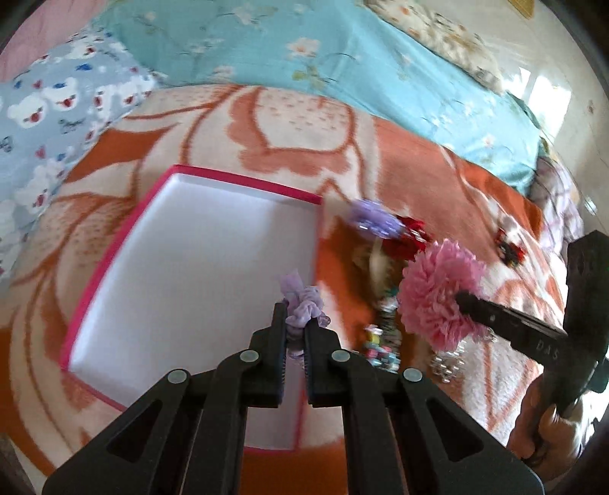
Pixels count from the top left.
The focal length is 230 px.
- What depth would a depth sensor at the camera report for the pink flower at column 441, row 289? Measure in inches.
= 5.9
- Please report the distance between the lens and the red-rimmed box at column 243, row 182. Measure in inches.
= 11.6
- Less than 40 inches from the camera: is that where the surface at column 472, row 195 is? Return a boolean.
= True
